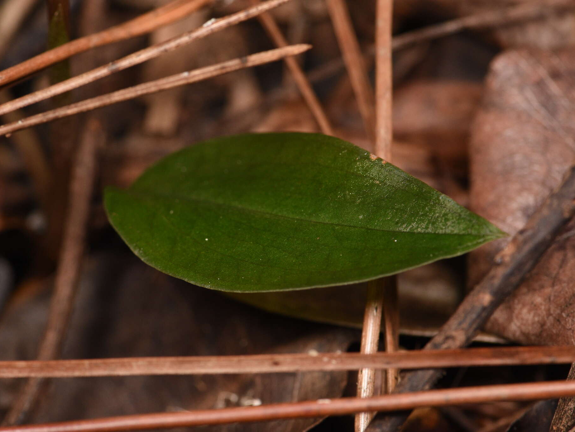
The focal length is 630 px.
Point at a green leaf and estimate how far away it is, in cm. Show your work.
Location: (285, 214)
Opposite edges: (107, 207), (502, 233)
Apparent size = sqrt((502 - 107)^2 + (233 - 207)^2) = 396 px
True size: about 3.8 cm
Distance from the camera = focal length * true size / apparent size = 630 * 3.8 / 396 = 6.0 cm
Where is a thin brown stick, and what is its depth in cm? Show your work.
Location: (66, 262)
Opposite edges: (14, 423), (97, 122)
Apparent size = sqrt((97 - 14)^2 + (423 - 122)^2) = 312 px
True size: about 4.4 cm
Distance from the camera = focal length * true size / apparent size = 630 * 4.4 / 312 = 8.9 cm
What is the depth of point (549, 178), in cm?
7.7
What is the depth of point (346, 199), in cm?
5.9
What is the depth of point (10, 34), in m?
0.116
